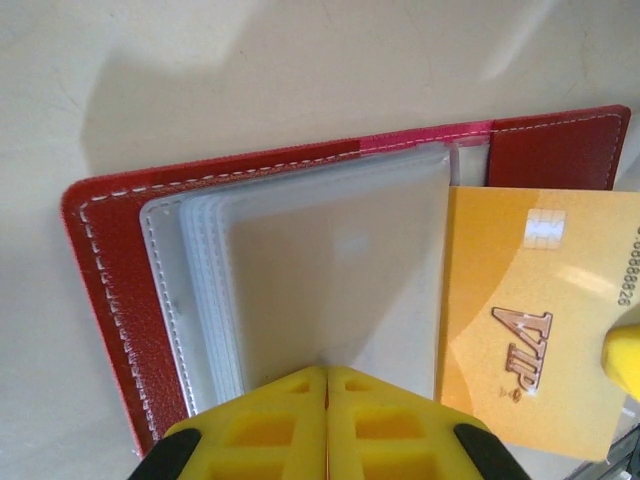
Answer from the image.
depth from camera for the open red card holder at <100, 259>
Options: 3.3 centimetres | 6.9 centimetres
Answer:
6.9 centimetres
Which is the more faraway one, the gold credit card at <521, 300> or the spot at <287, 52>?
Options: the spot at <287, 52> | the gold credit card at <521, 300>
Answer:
the gold credit card at <521, 300>
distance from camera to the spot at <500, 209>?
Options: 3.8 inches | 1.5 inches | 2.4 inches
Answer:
3.8 inches
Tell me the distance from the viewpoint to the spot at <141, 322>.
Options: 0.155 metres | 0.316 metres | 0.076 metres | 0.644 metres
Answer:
0.076 metres
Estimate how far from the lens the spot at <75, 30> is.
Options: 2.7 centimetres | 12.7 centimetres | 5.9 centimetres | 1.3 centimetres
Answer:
5.9 centimetres
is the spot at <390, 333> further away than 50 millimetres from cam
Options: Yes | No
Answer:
Yes
